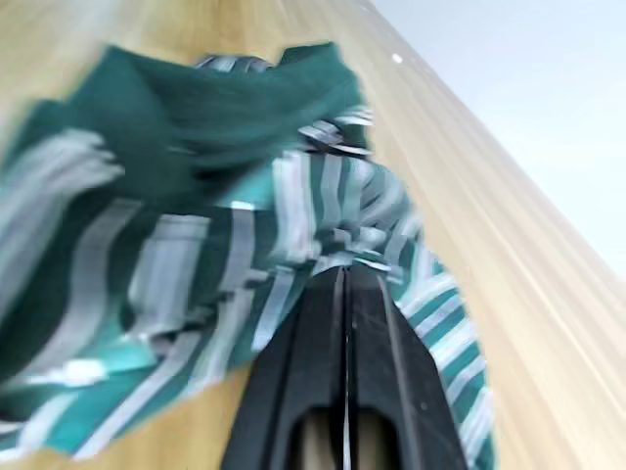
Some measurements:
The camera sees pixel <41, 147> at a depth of 0.099 m.
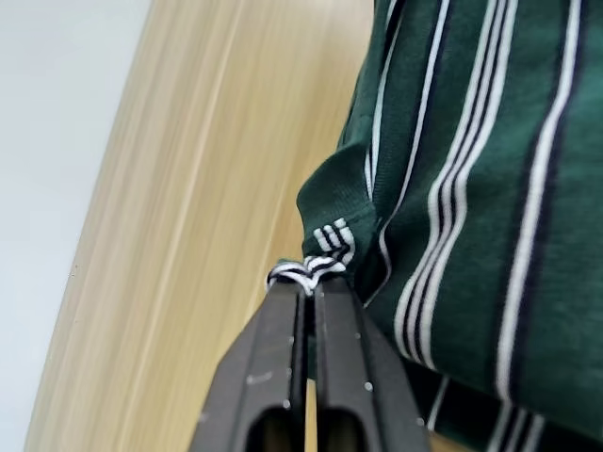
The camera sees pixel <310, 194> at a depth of 0.097 m.
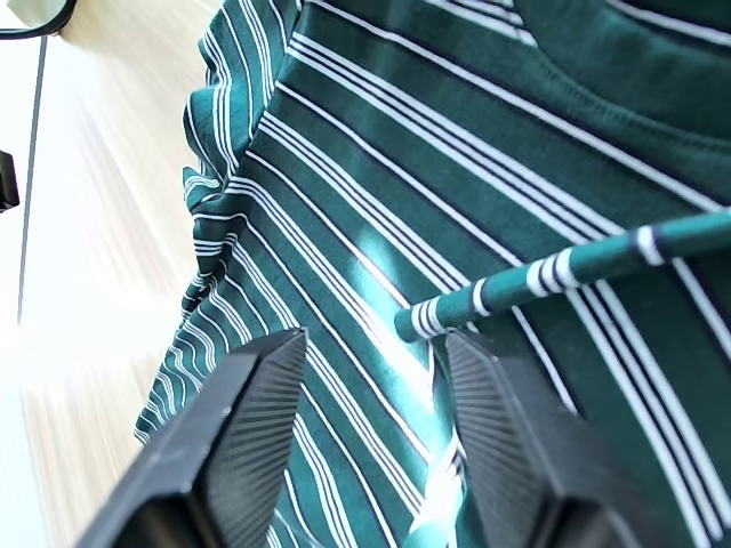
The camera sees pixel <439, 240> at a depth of 0.121 m.
